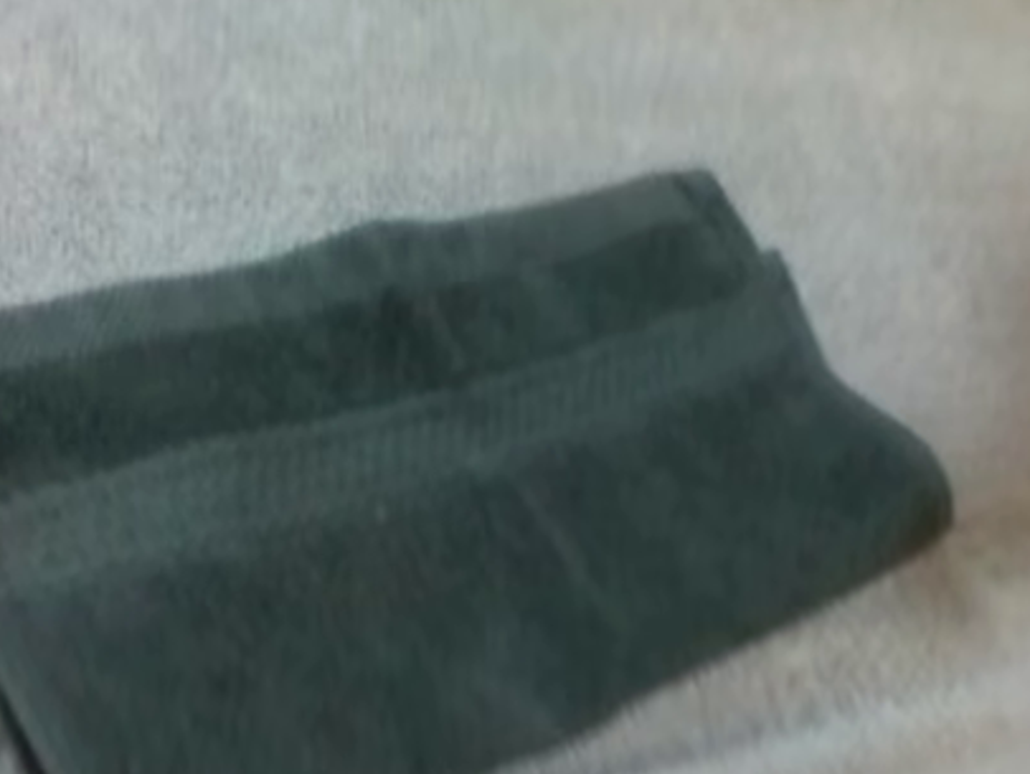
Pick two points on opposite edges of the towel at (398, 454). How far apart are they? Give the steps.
True span ~ 14.0 cm
Opposite edges: (312, 247), (524, 755)
Apparent span = sqrt((524 - 312)**2 + (755 - 247)**2) = 550 px
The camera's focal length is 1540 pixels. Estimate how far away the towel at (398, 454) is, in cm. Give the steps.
Distance from the camera = focal length * true span / apparent span = 1540 * 14.0 / 550 = 39.2 cm
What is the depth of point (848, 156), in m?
0.56
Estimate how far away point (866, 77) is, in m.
0.58
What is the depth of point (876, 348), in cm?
53.5
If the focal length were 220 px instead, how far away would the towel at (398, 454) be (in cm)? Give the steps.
Distance from the camera = focal length * true span / apparent span = 220 * 14.0 / 550 = 5.6 cm
